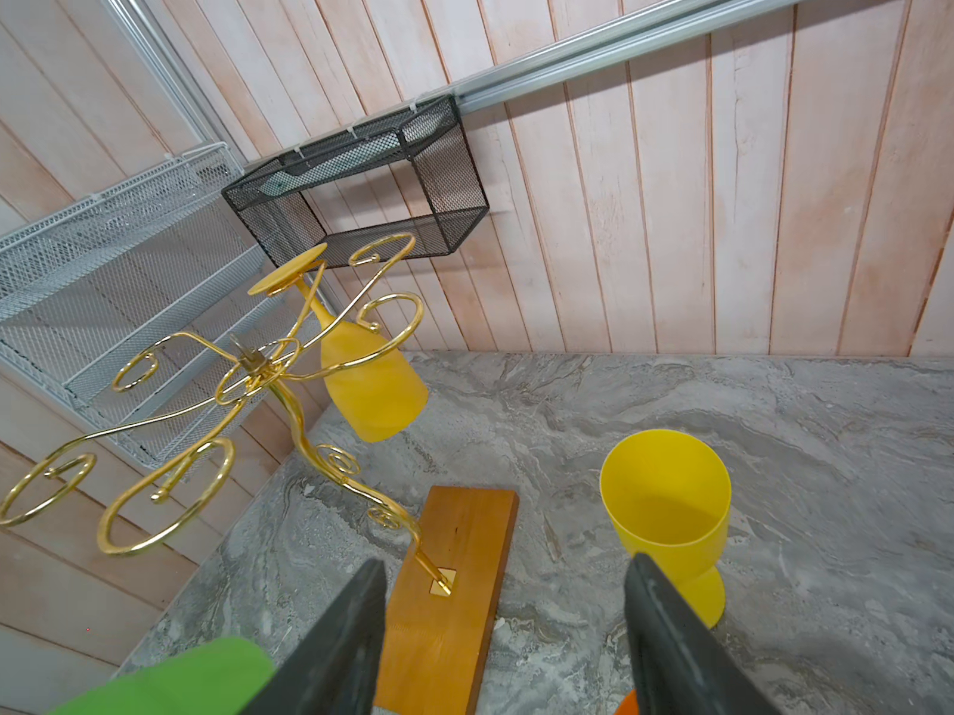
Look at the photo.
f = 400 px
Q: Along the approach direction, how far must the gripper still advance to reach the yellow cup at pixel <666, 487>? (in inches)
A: 7.2
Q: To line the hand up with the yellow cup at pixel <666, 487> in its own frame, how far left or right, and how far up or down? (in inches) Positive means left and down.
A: (-5.2, 5.9)
